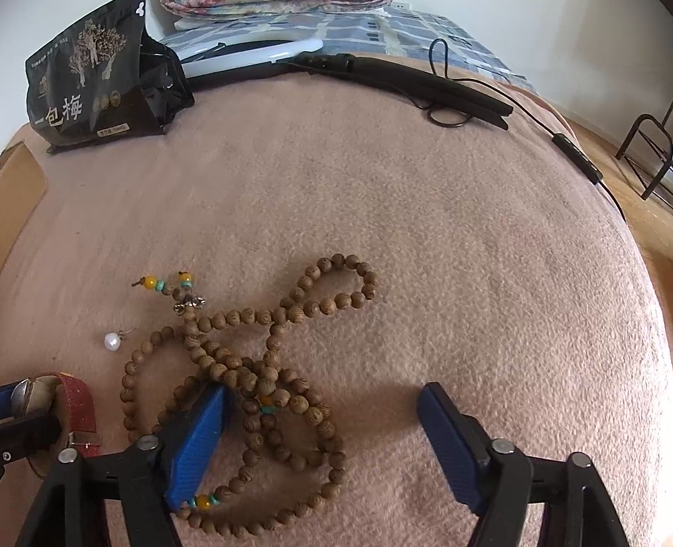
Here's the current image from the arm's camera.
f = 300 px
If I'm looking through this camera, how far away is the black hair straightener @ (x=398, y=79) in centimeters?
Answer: approx. 25 cm
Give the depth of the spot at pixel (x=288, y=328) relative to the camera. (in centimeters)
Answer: approx. 13 cm
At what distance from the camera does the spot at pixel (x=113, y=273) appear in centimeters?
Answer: approx. 14 cm
